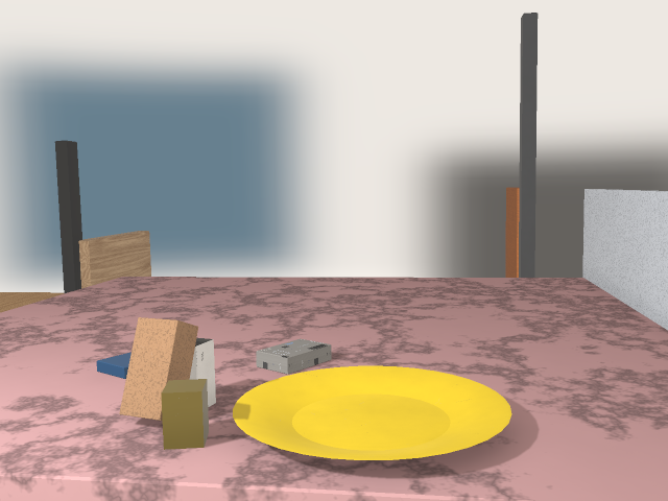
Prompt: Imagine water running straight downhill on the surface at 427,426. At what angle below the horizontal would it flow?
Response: 0 degrees

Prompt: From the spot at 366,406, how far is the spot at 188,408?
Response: 18.6cm

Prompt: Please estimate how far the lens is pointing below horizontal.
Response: 6 degrees

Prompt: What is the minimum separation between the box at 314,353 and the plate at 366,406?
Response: 6.0cm

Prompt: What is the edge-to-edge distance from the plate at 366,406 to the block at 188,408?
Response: 2.3cm

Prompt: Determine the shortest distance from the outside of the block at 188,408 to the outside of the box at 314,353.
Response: 19.1cm

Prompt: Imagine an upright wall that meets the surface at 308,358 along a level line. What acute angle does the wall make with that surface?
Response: 1 degree

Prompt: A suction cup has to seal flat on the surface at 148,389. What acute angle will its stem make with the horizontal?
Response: 21 degrees

